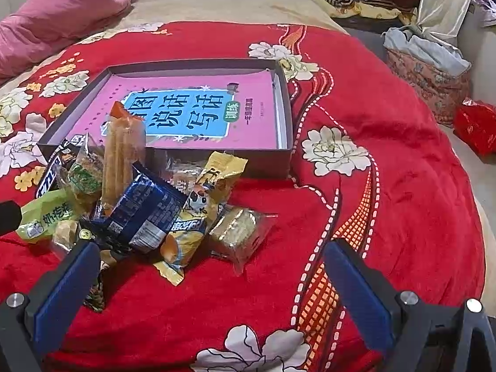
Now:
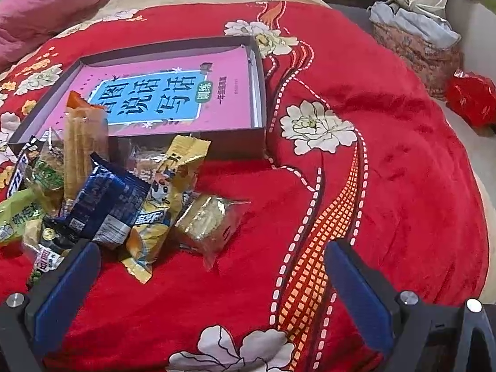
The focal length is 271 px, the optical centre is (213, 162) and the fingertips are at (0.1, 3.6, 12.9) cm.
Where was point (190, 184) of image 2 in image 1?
[225, 197]
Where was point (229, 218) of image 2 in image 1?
[258, 229]
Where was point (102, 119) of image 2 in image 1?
[141, 130]
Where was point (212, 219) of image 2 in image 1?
[244, 229]
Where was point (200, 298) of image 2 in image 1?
[227, 301]
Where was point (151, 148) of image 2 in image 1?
[185, 161]
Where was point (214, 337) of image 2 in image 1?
[241, 335]
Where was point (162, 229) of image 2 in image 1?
[197, 236]
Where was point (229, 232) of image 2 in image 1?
[258, 243]
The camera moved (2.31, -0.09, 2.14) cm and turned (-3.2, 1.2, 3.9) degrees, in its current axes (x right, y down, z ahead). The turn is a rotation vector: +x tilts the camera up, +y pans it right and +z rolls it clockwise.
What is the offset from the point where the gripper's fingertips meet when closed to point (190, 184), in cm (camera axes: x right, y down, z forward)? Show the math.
In image 1: (225, 197)
Lens distortion: small
With the camera's turn undone = (225, 197) rotated by (3.2, -1.2, -3.9) degrees = (221, 181)
Parallax in x = 221 - 190 = 31 px
Pixels from centre = 221 - 213 = 8 px
Depth = (focal length × move right - pixels from centre × move ahead) / parallax = (271 × 2.31 - 8 × 2.14) / 31 = (626.01 - 17.12) / 31 = 608.89 / 31 = 19.6 cm
Right of the camera = (x - centre x) × depth / focal length = (190 - 213) × 19.6 / 271 = -1.7 cm
Down from the camera = (y - centre y) × depth / focal length = (184 - 162) × 19.6 / 271 = 1.6 cm
From the fingertips = (right, down, depth) - fingertips = (-1.7, 1.6, 19.6) - (0.1, 3.6, 12.9) = (-1.8, -2.0, 6.7) cm
Between the fingers? no
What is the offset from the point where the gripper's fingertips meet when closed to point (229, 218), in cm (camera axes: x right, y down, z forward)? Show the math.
In image 1: (258, 229)
Lens distortion: small
With the camera's turn undone = (258, 229) rotated by (3.2, -1.2, -3.9) degrees = (256, 210)
Parallax in x = 256 - 229 = 27 px
Pixels from centre = 256 - 213 = 43 px
Depth = (focal length × move right - pixels from centre × move ahead) / parallax = (271 × 2.31 - 43 × 2.14) / 27 = (626.01 - 92.02) / 27 = 533.99 / 27 = 19.8 cm
Right of the camera = (x - centre x) × depth / focal length = (229 - 213) × 19.8 / 271 = 1.2 cm
Down from the camera = (y - centre y) × depth / focal length = (218 - 162) × 19.8 / 271 = 4.1 cm
From the fingertips = (right, down, depth) - fingertips = (1.2, 4.1, 19.8) - (0.1, 3.6, 12.9) = (1.1, 0.5, 6.9) cm
Between the fingers? no
